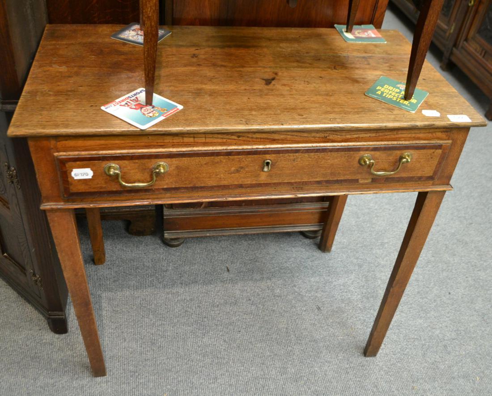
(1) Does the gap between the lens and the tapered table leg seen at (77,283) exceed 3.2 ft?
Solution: Yes
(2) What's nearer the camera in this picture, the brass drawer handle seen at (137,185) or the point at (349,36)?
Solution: Looking at the brass drawer handle seen at (137,185) and the point at (349,36), what sits nearer the lens is the brass drawer handle seen at (137,185).
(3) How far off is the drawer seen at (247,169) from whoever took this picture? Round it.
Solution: From the viewpoint of this photo, the drawer seen at (247,169) is 5 ft away.
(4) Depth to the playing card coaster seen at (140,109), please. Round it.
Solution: The playing card coaster seen at (140,109) lies at roughly 4 ft from the camera.
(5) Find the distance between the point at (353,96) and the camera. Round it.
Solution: The point at (353,96) sits 5 ft from the camera.
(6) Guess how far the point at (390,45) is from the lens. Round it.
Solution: The depth of the point at (390,45) is 5 ft.
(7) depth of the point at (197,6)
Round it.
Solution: In camera coordinates, the point at (197,6) has a depth of 5 ft.
